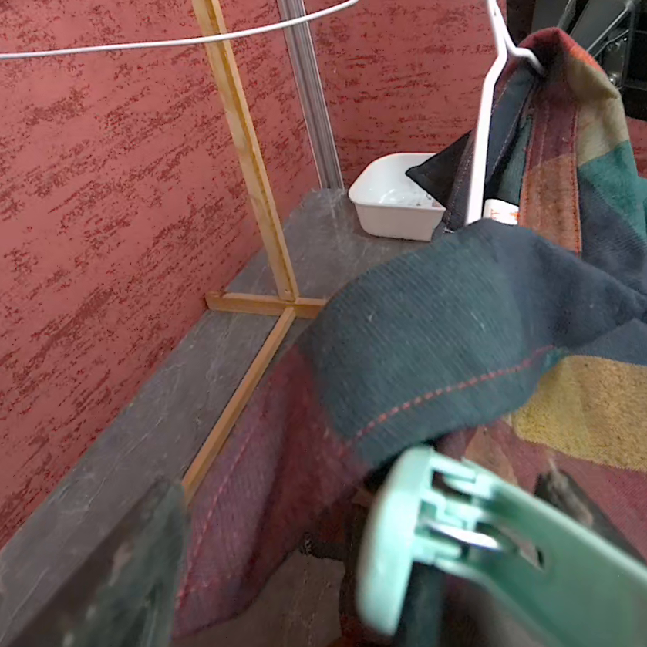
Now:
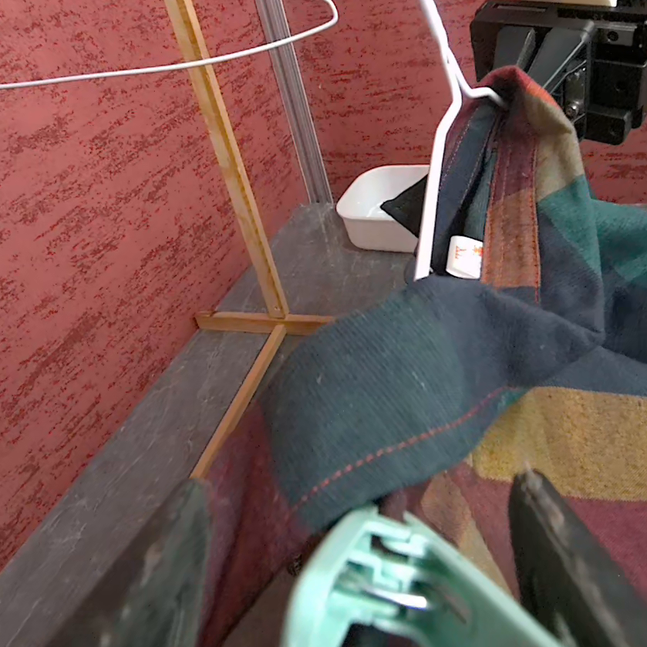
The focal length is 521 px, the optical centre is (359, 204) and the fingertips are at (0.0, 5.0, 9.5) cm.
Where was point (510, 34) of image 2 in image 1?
[549, 0]
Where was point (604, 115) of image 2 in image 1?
[642, 89]
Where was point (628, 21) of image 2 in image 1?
out of view
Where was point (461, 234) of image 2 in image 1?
[496, 198]
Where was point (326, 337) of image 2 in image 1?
[375, 277]
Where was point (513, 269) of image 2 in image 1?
[552, 234]
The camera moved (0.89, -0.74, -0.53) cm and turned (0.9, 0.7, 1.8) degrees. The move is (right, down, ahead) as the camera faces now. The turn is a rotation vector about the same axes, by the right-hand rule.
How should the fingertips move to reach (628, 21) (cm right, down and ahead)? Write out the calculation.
Same point in image 1: out of view, so can't triangulate
Estimated depth ≈ 27.4 cm
Right of the camera ≈ 14.2 cm
Down from the camera ≈ -9.1 cm
Offset = (right, down, depth) - fingertips = (14.2, -9.1, 27.4) - (0.0, 5.0, 9.5) = (14.2, -14.1, 17.9) cm
If I closed now, would that point be between the fingertips? no
